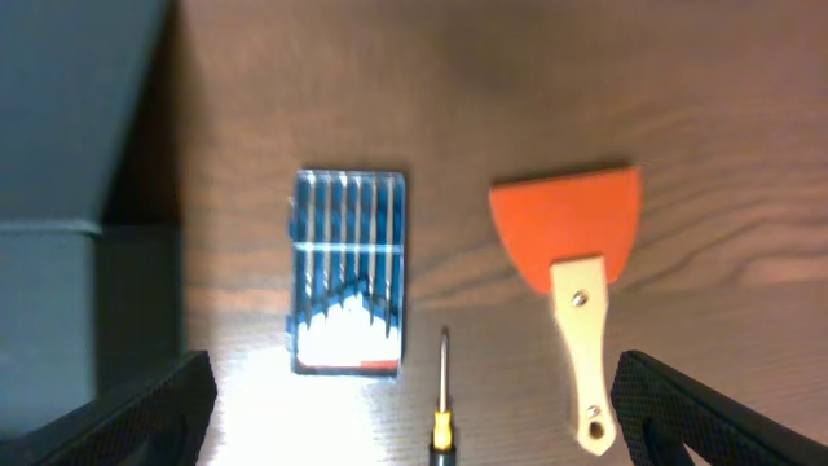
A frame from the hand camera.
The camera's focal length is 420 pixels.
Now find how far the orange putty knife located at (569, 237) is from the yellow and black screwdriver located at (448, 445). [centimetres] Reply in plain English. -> 15.8 cm or so.
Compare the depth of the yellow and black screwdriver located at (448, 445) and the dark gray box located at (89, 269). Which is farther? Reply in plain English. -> The yellow and black screwdriver, it's more distant.
